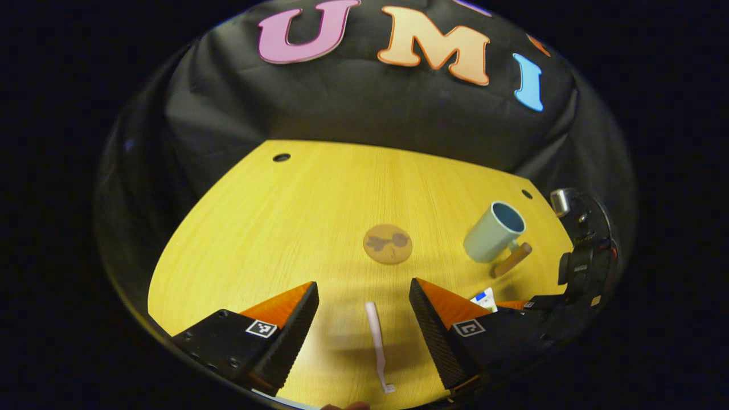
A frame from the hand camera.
Prompt: What depth would a depth sensor at the camera report for the cup at column 494, row 233?
Response: about 228 mm

Prompt: How far into the scene is the toothbrush at column 377, row 344, counting from the camera?
Response: about 166 mm

Prompt: What's the length of the vector from the coaster at column 388, row 244 to the cup at column 494, row 233?
Response: about 177 mm

Prompt: How far back from the lens is the coaster at column 388, row 244?
Response: about 295 mm

Prompt: whats closer to the camera the surface at column 272, row 205 or the surface at column 453, row 274
Response: the surface at column 453, row 274

Prompt: Compare the surface at column 394, row 199 with the surface at column 351, row 337: which one is closer to the camera?
Response: the surface at column 351, row 337

Prompt: Given the surface at column 257, row 244 and the surface at column 351, row 209, return the one closer to the camera.
Response: the surface at column 257, row 244

